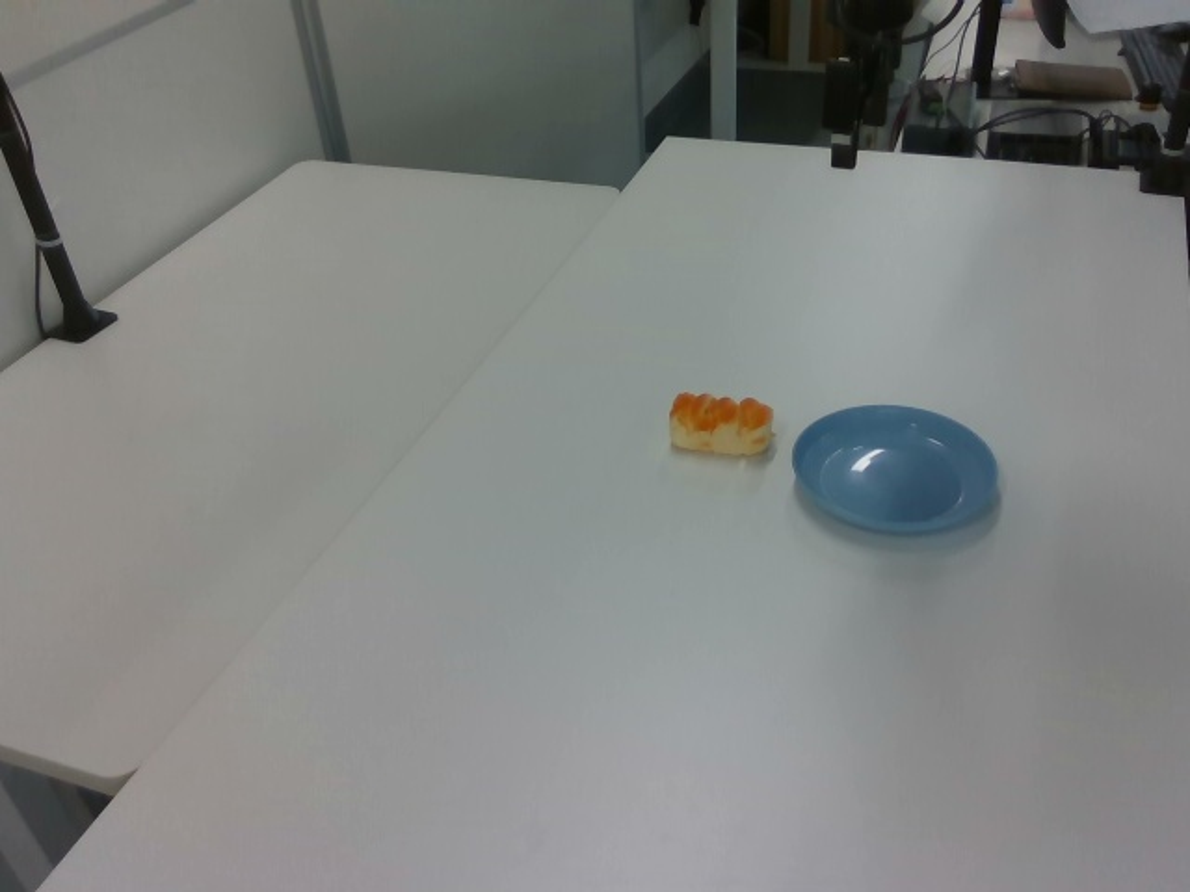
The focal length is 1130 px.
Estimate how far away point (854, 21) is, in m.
0.935
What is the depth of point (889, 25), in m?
0.934
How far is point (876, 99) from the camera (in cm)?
105.1
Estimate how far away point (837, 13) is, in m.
0.942
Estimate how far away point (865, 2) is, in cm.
92.3
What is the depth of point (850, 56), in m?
0.943
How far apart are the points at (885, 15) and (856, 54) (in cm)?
3.8
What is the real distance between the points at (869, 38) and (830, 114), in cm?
6.9
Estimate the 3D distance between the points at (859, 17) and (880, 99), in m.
0.130
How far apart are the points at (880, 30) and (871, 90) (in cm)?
4.9
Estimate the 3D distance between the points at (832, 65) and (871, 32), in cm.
4.3
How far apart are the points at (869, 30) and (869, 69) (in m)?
0.038
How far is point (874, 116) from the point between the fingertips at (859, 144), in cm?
4.4
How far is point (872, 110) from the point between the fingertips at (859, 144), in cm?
4.5
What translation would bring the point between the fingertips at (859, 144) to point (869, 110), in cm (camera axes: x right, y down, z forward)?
1.4, -3.7, 2.2
